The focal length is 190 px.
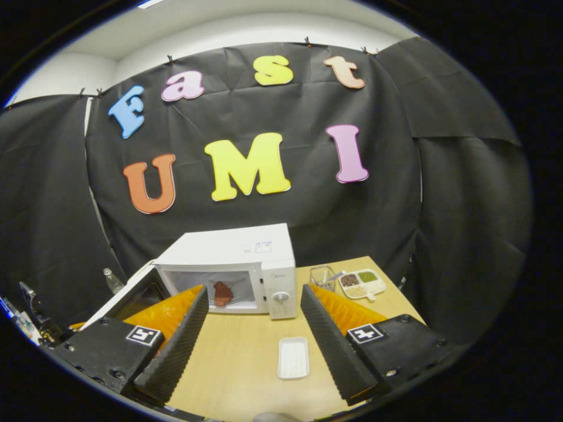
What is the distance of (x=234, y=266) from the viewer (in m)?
0.445

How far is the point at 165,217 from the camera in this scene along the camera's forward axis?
0.811m

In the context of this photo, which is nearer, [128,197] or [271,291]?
[271,291]

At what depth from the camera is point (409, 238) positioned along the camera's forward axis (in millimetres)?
904

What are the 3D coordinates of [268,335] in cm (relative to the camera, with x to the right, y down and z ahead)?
(-1.9, 40.4, 42.7)

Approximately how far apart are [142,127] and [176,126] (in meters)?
0.217

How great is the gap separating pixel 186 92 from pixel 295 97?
21.28 inches

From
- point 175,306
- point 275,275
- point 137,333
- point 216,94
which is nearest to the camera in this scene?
point 137,333

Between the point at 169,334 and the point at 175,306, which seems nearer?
the point at 169,334

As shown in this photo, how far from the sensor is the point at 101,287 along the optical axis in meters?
0.517

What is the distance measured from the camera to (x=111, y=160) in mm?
699

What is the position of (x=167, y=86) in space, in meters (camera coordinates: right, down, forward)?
(-0.554, -0.768, 0.640)

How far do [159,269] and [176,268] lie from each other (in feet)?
0.201

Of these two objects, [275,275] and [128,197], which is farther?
[128,197]

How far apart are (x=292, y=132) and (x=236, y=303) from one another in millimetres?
830

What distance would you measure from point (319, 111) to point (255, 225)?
698 millimetres

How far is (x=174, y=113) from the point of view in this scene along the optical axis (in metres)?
0.696

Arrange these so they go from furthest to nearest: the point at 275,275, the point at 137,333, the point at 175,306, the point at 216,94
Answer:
the point at 216,94
the point at 275,275
the point at 175,306
the point at 137,333

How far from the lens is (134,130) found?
681 mm

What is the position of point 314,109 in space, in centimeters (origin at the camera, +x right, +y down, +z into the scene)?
(17.7, -54.2, 76.9)

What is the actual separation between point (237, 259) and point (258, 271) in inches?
2.66

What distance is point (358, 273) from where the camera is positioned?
669 mm

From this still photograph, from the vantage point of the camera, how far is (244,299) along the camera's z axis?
0.552m
